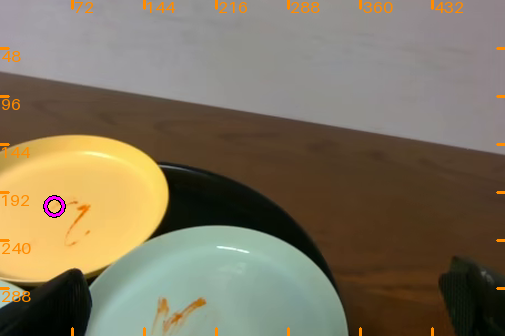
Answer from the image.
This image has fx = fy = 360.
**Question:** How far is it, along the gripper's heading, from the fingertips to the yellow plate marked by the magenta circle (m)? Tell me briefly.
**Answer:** Around 0.211 m to go.

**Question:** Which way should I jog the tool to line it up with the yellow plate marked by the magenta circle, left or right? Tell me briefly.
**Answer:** Easy: left.

